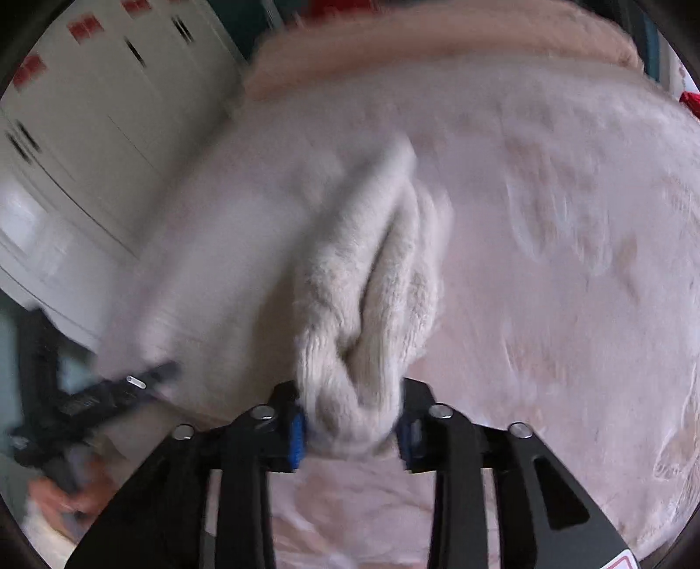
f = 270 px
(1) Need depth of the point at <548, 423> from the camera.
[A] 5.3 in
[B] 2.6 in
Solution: [A] 5.3 in
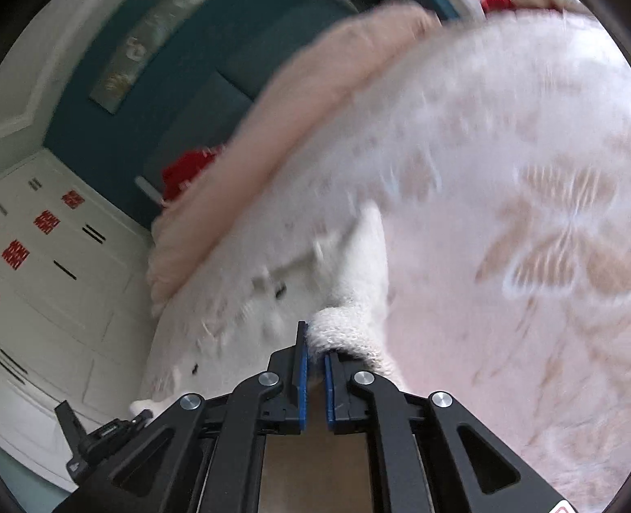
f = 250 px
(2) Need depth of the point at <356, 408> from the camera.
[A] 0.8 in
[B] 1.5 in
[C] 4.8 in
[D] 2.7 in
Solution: [D] 2.7 in
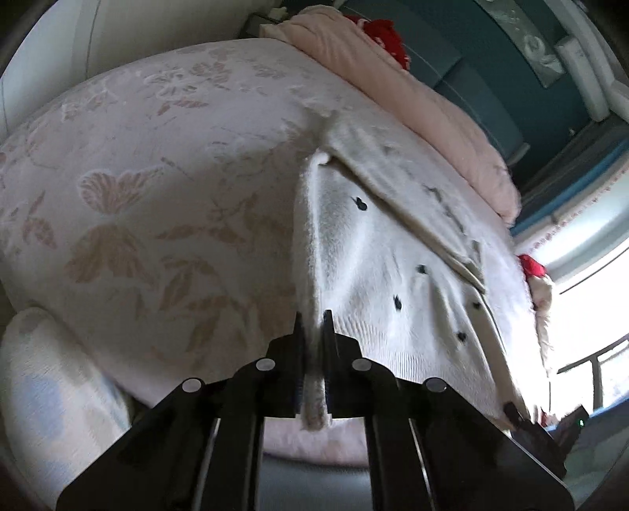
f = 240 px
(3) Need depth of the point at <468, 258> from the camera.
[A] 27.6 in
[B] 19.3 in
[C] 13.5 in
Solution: [B] 19.3 in
